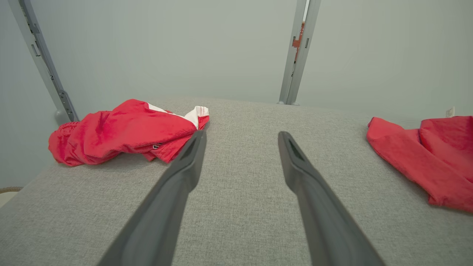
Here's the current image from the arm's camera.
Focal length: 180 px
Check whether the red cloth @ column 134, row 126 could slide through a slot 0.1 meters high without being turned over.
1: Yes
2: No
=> 1
